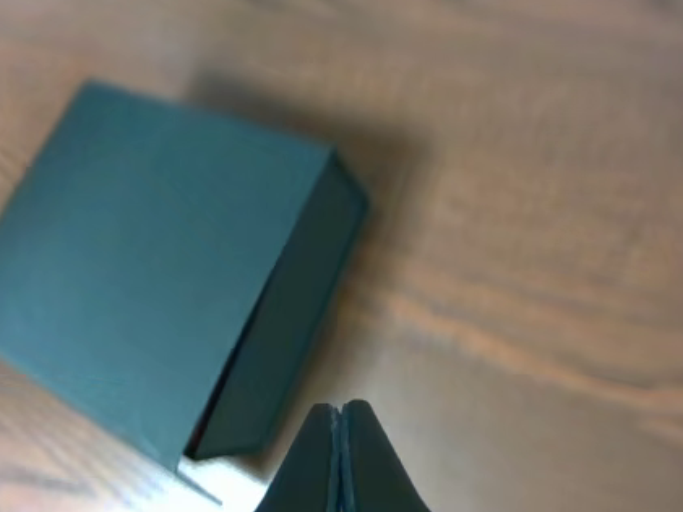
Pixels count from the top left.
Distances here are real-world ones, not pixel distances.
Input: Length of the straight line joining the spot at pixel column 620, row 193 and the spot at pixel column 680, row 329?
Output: 3.3 inches
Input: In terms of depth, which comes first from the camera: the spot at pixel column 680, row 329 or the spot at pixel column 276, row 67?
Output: the spot at pixel column 680, row 329
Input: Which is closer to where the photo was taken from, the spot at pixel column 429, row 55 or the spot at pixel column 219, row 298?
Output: the spot at pixel column 219, row 298
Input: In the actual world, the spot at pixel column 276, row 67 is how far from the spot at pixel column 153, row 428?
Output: 11.2 inches
